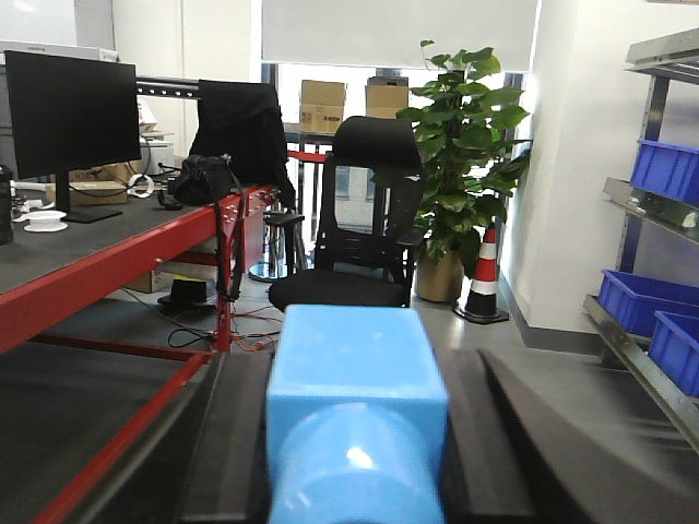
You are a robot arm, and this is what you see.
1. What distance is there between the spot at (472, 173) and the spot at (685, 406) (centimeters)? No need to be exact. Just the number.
183
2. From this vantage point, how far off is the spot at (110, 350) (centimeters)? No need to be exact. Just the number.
217
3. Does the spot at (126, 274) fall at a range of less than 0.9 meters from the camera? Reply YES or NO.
NO
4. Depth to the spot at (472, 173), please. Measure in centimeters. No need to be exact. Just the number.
314
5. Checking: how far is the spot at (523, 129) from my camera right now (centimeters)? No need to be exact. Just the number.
307
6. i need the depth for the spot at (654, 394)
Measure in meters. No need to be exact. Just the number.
1.73
